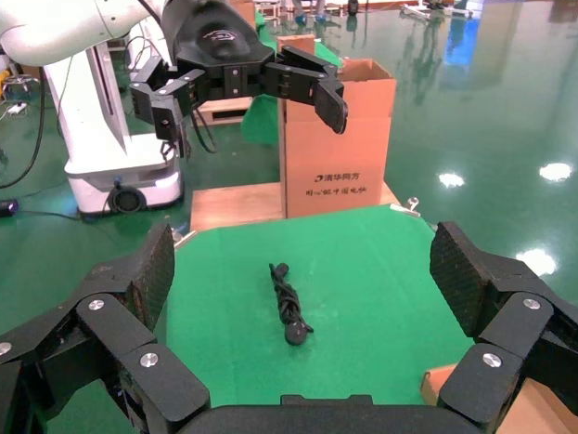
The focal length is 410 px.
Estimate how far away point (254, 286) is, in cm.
80.3
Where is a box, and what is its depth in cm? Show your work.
Position in the image: (335, 164)
Endpoints: (282, 139), (388, 136)
Span in pixels = √((388 − 282)² + (139 − 136)²) = 106 px
True span ≈ 41.2 cm
Distance from the camera = focal length × true span / span in pixels = 410 × 41.2 / 106 = 159.4 cm
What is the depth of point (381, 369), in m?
0.633
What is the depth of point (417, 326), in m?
0.699
